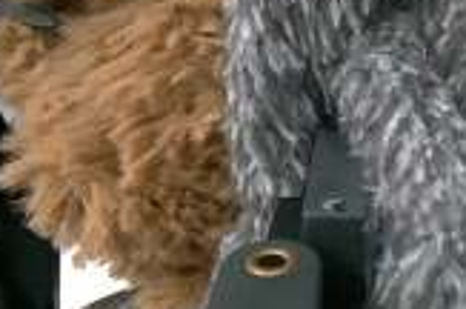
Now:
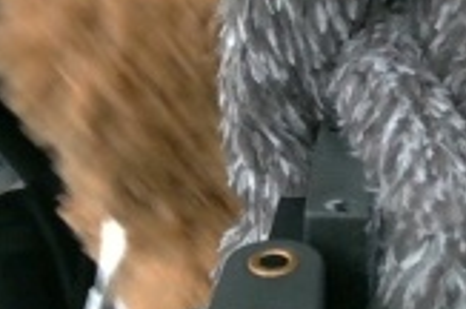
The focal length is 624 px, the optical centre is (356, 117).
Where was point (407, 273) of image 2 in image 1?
moved
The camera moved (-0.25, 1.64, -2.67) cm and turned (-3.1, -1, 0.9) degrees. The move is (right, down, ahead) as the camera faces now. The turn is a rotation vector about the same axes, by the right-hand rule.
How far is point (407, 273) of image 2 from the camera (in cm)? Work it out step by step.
Same point in image 1: it moved, so can't triangulate
Estimated depth ~ 7.1 cm
